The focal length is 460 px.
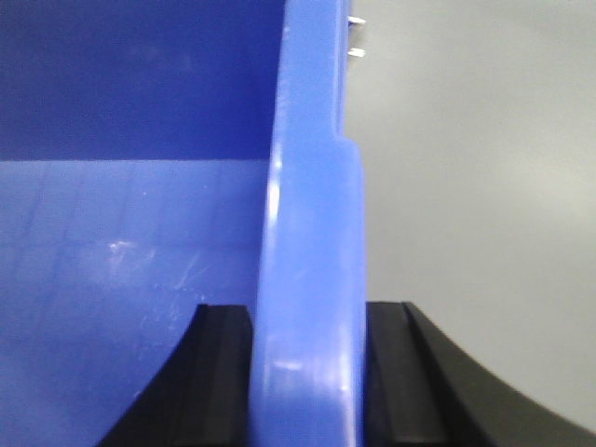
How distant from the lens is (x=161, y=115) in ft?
0.825

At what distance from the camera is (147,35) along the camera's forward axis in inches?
8.29

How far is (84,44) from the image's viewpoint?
21.9cm

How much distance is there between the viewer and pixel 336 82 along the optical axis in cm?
12.6

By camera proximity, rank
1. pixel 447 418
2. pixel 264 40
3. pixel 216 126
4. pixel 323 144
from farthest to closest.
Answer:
1. pixel 216 126
2. pixel 264 40
3. pixel 323 144
4. pixel 447 418

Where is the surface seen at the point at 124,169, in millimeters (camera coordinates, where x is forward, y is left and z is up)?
(311, 115, 27)

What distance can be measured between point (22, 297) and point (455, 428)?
28.8 cm

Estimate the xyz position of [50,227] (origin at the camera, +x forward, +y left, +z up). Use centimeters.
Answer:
(30.2, 16.0, -1.3)

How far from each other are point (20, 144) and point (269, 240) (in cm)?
26.2

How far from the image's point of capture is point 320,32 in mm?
134

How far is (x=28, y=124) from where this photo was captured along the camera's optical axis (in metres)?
0.277

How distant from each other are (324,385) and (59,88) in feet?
0.754

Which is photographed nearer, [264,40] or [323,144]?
[323,144]

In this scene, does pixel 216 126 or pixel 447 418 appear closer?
pixel 447 418

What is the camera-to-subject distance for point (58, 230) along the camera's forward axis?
30.1cm

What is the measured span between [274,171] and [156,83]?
143 millimetres

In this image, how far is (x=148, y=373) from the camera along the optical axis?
0.840 ft
